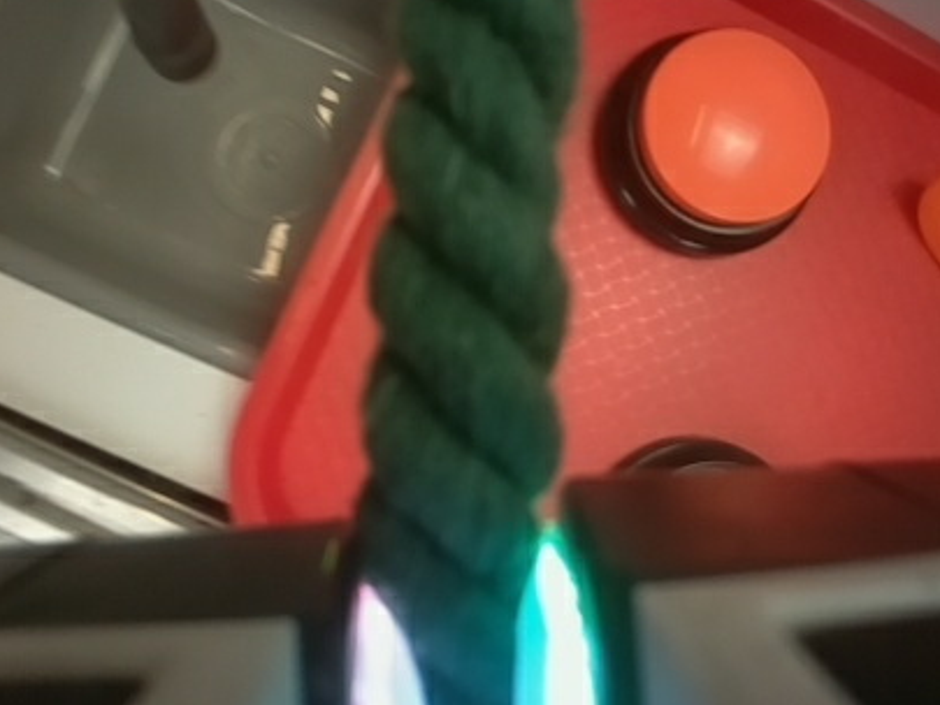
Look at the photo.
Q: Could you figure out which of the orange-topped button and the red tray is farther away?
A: The red tray
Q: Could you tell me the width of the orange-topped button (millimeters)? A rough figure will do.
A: 66 mm
